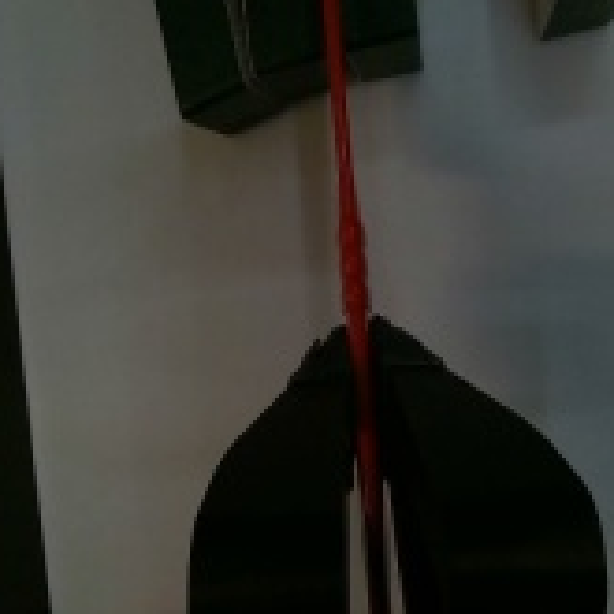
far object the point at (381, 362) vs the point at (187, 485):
point at (187, 485)
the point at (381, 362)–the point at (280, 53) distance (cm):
7.3
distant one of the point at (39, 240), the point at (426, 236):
point at (39, 240)
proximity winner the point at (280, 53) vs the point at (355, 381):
point at (355, 381)
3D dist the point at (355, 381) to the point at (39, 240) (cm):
16.0
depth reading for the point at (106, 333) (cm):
21.9
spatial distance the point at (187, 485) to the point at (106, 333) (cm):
5.2
